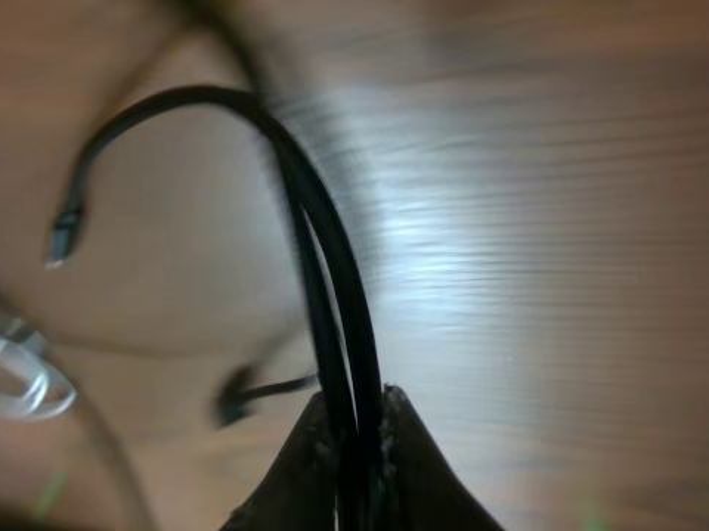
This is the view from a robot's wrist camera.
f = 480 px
Subtracting the depth of point (340, 149) from that of point (621, 471) gives 8.5 cm.
The depth of point (427, 297) is 17.5 cm.
The straight-line distance between point (110, 120) and point (621, 471) is 26.1 cm.
Straight-line distance, point (427, 297) to point (220, 58): 10.3 cm.
Comparing how far point (138, 297) and point (486, 30) are from the camera, the farther is point (138, 297).
The straight-line distance between point (486, 30) and point (340, 149) is 5.0 cm.
The photo places point (110, 120) at a depth of 14.8 cm.
